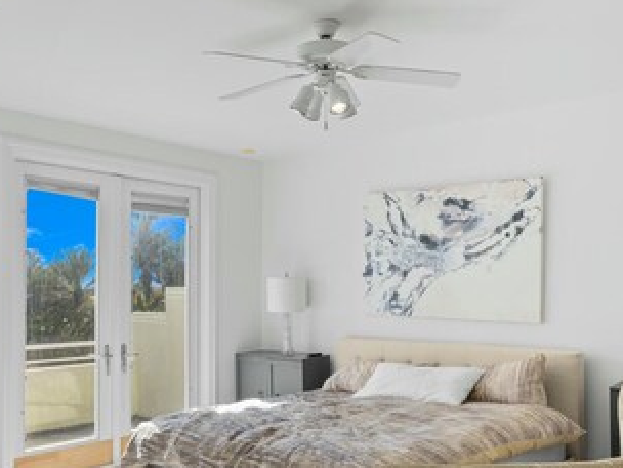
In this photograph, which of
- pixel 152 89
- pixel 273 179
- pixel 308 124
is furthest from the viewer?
pixel 273 179

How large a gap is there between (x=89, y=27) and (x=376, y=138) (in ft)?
9.11

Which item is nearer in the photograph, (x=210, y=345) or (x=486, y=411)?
(x=486, y=411)

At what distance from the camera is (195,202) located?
18.5 feet

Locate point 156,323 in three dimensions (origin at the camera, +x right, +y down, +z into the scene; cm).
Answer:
(-130, 75, 531)

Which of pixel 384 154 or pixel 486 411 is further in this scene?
pixel 384 154

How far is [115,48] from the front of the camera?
3294 mm

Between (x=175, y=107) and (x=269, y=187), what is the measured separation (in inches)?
74.7

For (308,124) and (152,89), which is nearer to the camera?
(152,89)

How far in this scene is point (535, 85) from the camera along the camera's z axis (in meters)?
3.99

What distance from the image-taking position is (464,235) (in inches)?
186

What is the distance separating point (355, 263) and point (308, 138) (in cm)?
110

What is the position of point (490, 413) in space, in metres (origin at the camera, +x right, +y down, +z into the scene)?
(1.04, 1.04, 3.68)

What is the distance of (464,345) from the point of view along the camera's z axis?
464 centimetres

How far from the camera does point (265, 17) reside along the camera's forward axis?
2.94 m

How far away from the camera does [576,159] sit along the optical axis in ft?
14.1

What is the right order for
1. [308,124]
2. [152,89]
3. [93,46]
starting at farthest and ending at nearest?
[308,124] → [152,89] → [93,46]

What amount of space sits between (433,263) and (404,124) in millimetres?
1065

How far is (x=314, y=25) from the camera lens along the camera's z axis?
3.01 m

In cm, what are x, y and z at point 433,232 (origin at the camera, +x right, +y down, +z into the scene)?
(91, 0, 488)

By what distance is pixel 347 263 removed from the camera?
18.0 ft

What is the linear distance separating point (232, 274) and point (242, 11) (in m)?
3.24

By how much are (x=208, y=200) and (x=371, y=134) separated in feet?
5.02
